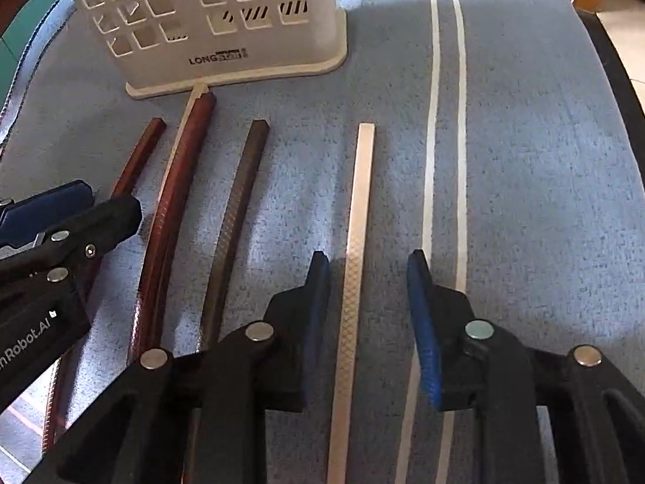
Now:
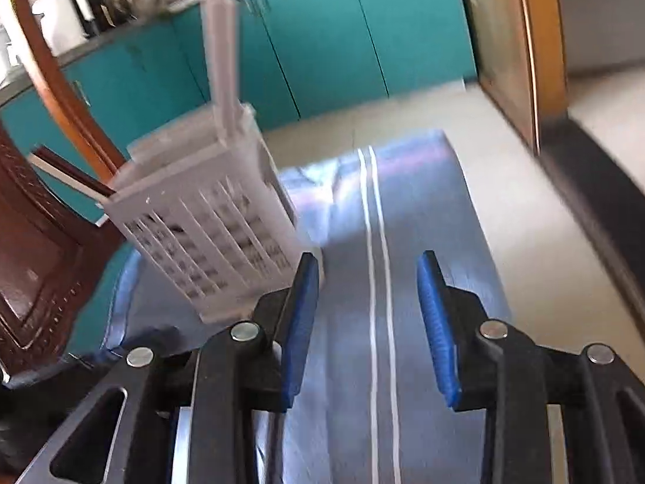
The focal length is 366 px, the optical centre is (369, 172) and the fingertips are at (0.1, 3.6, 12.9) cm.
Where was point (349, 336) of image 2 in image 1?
[386, 165]
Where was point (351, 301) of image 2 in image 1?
[391, 106]
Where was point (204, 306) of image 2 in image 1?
[136, 70]
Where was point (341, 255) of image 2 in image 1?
[380, 26]
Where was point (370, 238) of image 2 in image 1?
[436, 12]
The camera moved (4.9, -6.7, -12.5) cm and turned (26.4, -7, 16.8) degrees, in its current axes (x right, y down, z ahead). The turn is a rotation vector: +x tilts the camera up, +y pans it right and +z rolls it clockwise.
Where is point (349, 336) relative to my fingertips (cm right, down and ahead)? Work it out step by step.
Same point in image 1: (386, 165)
Lens distortion: small
Without the rotation = (386, 165) rotated by (-26.4, 7, -16.8) degrees = (459, 331)
Shift in x = 459 - 349 = 110 px
Pixels from centre = 459 - 369 = 90 px
Depth = (focal length * move right - pixels from centre * move ahead) / shift = (366 * 4.9 - 90 * (-12.5)) / 110 = (1793.4 - (-1125)) / 110 = 2918.4 / 110 = 26.5 cm
Right of the camera ~ -1.6 cm
Down from the camera ~ 12.8 cm
Offset = (right, down, depth) - fingertips = (-1.6, 12.8, 26.5) - (0.1, 3.6, 12.9) = (-1.7, 9.2, 13.6) cm
Between the fingers? no
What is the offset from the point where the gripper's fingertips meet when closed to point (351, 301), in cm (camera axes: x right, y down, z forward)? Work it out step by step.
Same point in image 1: (391, 106)
Lens distortion: small
Without the rotation = (391, 106) rotated by (-26.4, 7, -16.8) degrees = (442, 265)
Shift in x = 442 - 351 = 91 px
Pixels from centre = 442 - 369 = 73 px
Depth = (focal length * move right - pixels from centre * move ahead) / shift = (366 * 4.9 - 73 * (-12.5)) / 91 = (1793.4 - (-912.5)) / 91 = 2705.9 / 91 = 29.7 cm
Right of the camera ~ -1.6 cm
Down from the camera ~ 11.0 cm
Offset = (right, down, depth) - fingertips = (-1.6, 11.0, 29.7) - (0.1, 3.6, 12.9) = (-1.7, 7.4, 16.8) cm
Between the fingers? no
